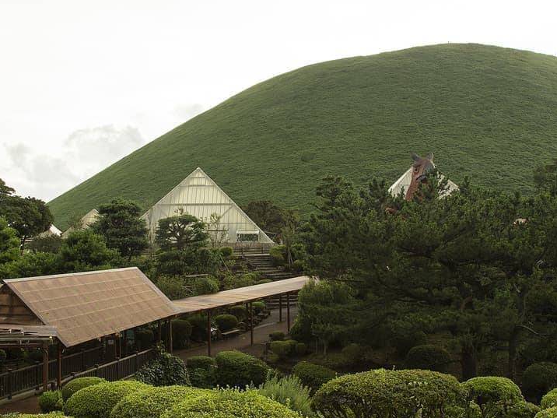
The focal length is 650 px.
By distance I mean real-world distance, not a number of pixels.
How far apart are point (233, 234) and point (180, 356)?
26.2m

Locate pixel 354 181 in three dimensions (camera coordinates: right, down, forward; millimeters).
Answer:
(8113, -2937, 71394)

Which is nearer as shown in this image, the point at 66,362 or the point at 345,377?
the point at 345,377

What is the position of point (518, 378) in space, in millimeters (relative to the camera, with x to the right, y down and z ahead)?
(7489, 5323, 21012)

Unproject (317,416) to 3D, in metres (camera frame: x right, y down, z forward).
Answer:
(0.58, 3.21, 10.14)

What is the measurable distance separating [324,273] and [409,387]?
477 inches

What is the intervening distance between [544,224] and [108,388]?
15.5 metres

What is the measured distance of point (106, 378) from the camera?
17.2m

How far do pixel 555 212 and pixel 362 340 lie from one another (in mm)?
7147

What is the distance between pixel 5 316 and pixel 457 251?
43.4 feet

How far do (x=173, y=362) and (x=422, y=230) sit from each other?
28.0 ft

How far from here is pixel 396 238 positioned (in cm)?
2055

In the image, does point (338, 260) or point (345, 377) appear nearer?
point (345, 377)

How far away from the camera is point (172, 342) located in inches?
951

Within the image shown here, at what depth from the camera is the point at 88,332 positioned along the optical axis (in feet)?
53.3

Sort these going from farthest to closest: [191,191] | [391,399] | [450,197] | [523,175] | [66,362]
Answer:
[523,175]
[191,191]
[450,197]
[66,362]
[391,399]

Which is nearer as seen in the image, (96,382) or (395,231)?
(96,382)

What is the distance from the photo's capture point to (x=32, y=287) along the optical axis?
654 inches

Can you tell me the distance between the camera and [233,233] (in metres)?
50.6

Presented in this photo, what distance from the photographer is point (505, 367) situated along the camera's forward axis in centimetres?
2185

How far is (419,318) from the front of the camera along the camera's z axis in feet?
64.3

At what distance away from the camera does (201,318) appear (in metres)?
27.7

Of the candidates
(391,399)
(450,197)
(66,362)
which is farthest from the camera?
(450,197)
